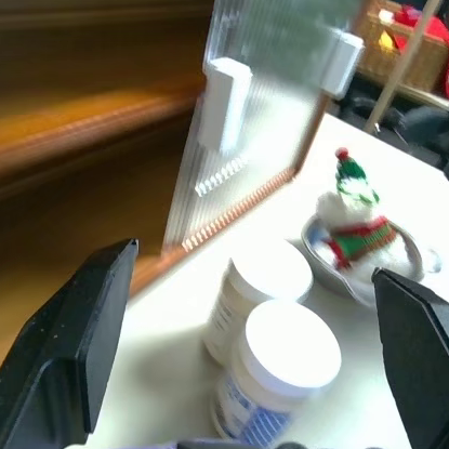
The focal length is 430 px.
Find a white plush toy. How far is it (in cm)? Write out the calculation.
Location: (365, 243)
Opposite edges: (325, 242), (380, 210)
Apparent size = sqrt((380 - 325)^2 + (242 - 210)^2) = 64 px
Actual size ≈ 6.2 cm
Distance = focal length * actual size / apparent size = 430 * 6.2 / 64 = 41.7 cm
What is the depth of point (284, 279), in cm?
28.1
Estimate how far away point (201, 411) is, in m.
0.284
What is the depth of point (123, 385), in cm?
28.6
